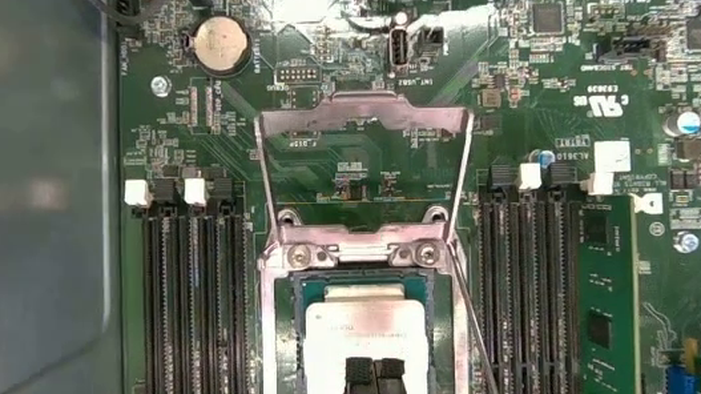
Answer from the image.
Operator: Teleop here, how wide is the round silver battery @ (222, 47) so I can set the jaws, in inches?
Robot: Probably around 0.8 inches.
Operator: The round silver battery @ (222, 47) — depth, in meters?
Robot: Its depth is about 0.192 meters.
